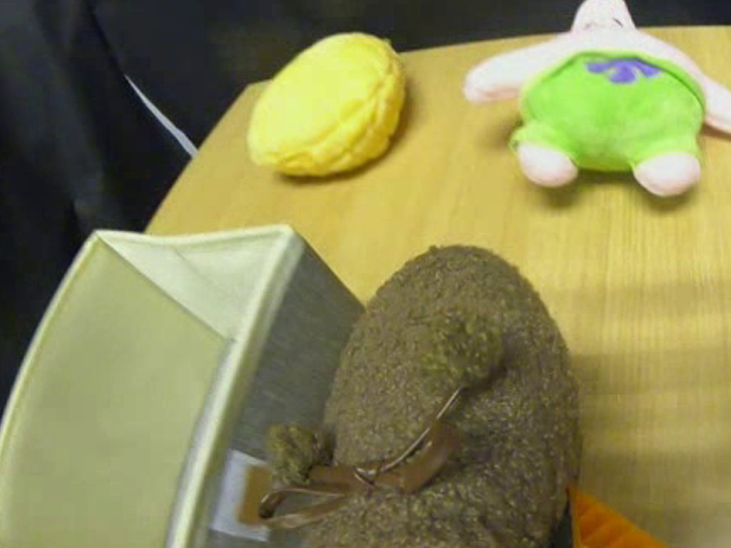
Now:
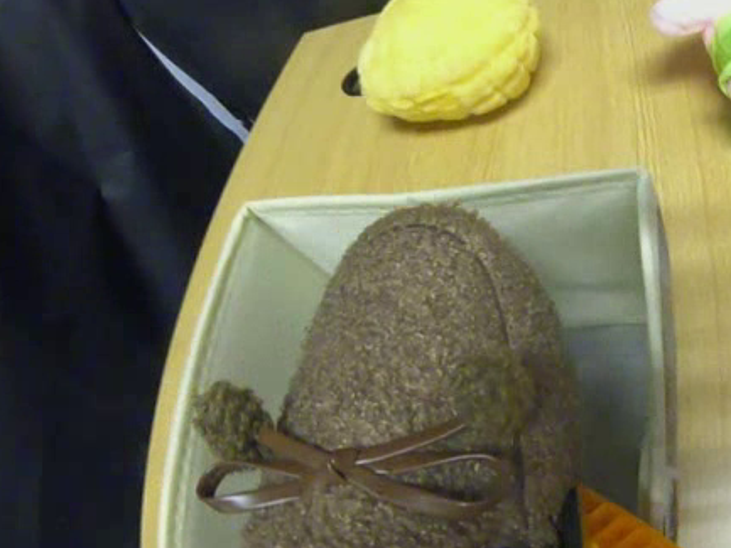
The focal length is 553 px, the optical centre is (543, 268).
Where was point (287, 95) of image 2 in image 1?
[220, 139]
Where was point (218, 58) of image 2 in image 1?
[188, 97]
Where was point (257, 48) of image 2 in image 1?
[222, 90]
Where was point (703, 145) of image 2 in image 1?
[513, 208]
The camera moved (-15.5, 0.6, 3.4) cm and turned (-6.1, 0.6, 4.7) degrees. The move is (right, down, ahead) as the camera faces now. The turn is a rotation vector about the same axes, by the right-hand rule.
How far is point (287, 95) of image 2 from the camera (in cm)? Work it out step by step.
In image 1: (220, 139)
Lens distortion: too large to triangulate
Depth by eye: about 55.5 cm
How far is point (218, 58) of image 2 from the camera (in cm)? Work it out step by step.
In image 1: (188, 97)
Lens distortion: too large to triangulate
Depth by eye: about 73.4 cm
